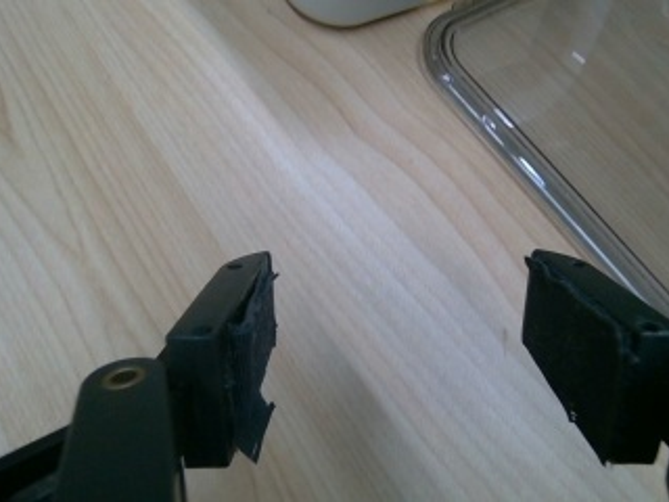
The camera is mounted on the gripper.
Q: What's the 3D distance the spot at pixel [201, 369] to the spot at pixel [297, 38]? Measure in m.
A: 0.169 meters
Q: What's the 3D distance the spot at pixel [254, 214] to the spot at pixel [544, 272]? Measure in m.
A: 0.104 meters
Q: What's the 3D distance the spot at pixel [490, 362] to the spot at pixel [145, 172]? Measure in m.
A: 0.138 meters
